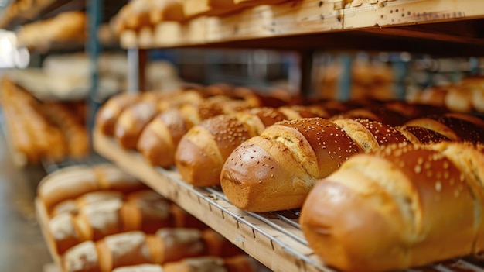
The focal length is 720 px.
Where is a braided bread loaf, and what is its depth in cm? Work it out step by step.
Location: (226, 139)
Endpoints: (176, 165), (318, 108)
Span in pixels = sqrt((318 - 176)^2 + (165 - 108)^2) = 153 px
Physical span: about 21.4 cm
Distance from the camera = focal length * physical span / span in pixels = 720 * 21.4 / 153 = 100.7 cm
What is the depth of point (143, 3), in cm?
126.3
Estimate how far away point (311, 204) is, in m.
0.817
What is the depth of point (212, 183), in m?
0.997
